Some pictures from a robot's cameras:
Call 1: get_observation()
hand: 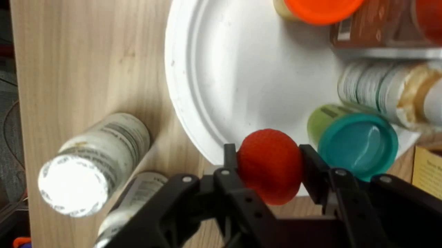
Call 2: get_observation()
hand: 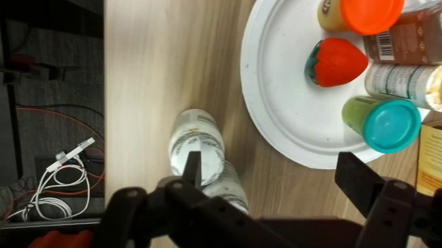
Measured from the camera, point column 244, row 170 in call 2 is 11.2 inches away.
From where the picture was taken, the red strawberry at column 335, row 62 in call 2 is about 8.5 inches away.
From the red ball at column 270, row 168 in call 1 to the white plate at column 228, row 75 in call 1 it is 3.8 inches.
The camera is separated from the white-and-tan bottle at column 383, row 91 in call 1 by 5.9 inches.
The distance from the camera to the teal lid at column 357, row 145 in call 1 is 6.9 inches.
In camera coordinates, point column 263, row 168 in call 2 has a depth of 11.3 inches.
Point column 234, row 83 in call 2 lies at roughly 10.1 inches from the camera.
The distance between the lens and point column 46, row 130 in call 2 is 50.7 inches.
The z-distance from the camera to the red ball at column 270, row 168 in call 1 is 5.6 inches.
